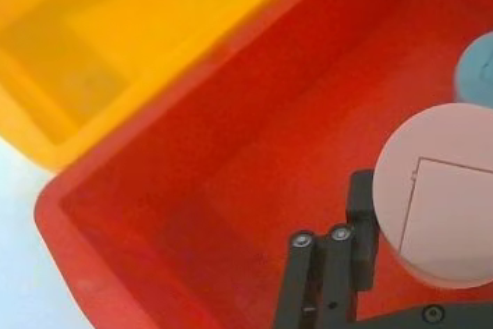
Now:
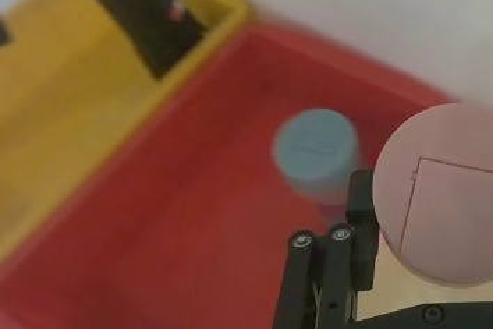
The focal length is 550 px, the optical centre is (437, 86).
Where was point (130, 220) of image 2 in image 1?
[235, 127]
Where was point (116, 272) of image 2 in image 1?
[212, 187]
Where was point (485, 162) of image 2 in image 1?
moved
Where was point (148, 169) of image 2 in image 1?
[266, 66]
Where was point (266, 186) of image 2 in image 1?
[406, 112]
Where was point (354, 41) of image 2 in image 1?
out of view
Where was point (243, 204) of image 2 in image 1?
[374, 130]
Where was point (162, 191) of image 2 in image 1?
[277, 96]
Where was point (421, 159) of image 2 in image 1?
moved
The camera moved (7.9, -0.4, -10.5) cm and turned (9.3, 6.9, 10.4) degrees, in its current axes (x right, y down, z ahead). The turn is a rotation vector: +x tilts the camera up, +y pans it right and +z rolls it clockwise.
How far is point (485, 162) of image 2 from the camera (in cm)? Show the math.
In image 1: it moved, so can't triangulate
Depth: about 15.5 cm
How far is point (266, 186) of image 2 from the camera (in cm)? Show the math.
In image 1: (406, 112)
Lens distortion: small
Without the rotation = (406, 112) rotated by (-9.3, -6.9, -10.4) degrees = (351, 215)
Shift in x = 351 - 266 = 85 px
Pixels from centre = 351 - 437 = -86 px
Depth = (focal length * move right - pixels from centre * move ahead) / shift = (550 * 7.9 - (-86) * (-10.5)) / 85 = (4345 - 903) / 85 = 3442 / 85 = 40.5 cm
